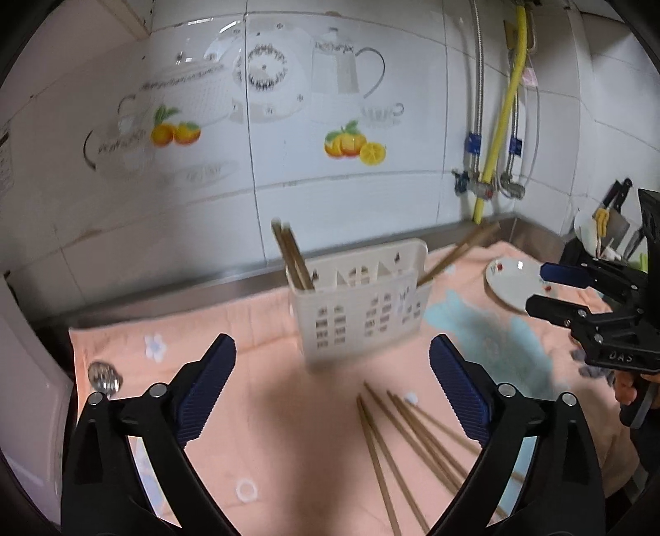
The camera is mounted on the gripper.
Work out how far the white slotted caddy @ (x=363, y=305) is from the spot at pixel (x=283, y=429).
~18.1 centimeters
Please report the distance between the lens and the spot at pixel (x=283, y=429).
~25.6 centimeters
What distance separates the white slotted caddy @ (x=363, y=305) from the camera?
~29.1 centimeters
How far back from the lens is the spot at pixel (x=129, y=271)?
~28.3 centimeters
If you stretched a string from the spot at pixel (x=380, y=362) straight to the spot at pixel (x=442, y=141), how long would it be?
~38.3 centimeters
is the spot at pixel (x=355, y=403) further away than 14 centimeters from cam
Reply YES or NO.
YES
What distance separates the spot at pixel (x=168, y=232) from the camera?
~28.8 centimeters
How far does the spot at pixel (x=380, y=362) lie from the point of view of this shot?
~34.5 centimeters
